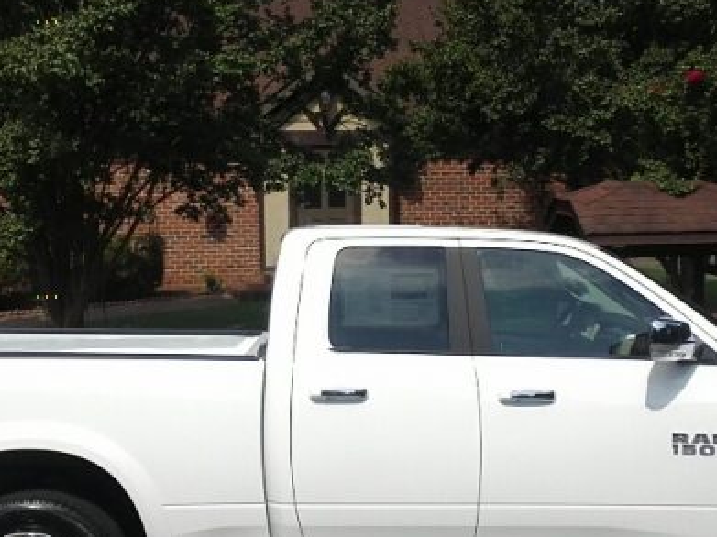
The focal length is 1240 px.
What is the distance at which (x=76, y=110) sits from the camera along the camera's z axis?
860 cm

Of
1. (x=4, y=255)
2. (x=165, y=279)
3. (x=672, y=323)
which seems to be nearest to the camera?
(x=672, y=323)

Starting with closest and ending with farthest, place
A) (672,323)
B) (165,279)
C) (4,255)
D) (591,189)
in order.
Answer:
1. (672,323)
2. (4,255)
3. (591,189)
4. (165,279)

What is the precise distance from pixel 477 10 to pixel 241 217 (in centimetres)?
718

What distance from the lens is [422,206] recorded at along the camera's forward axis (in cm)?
1880

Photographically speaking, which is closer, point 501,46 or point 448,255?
point 448,255

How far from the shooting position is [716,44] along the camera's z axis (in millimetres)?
11010

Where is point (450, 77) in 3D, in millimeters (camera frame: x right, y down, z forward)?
(865, -1799, 11616)

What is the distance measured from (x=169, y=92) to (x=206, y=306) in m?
7.34

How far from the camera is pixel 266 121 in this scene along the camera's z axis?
983cm

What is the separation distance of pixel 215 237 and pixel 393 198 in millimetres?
2609

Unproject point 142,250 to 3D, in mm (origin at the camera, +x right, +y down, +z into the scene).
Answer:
(-2882, -252, 16704)

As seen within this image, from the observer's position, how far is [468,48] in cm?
1156

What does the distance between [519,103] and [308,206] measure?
853 centimetres

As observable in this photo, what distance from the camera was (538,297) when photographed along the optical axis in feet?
16.5

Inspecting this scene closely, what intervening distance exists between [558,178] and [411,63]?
6.81 feet

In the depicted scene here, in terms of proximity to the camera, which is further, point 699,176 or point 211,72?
point 699,176

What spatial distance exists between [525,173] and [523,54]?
1.37 m

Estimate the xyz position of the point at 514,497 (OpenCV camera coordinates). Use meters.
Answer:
(0.59, 0.87, 4.74)

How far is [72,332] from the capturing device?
235 inches

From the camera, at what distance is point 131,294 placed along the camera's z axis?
16456mm
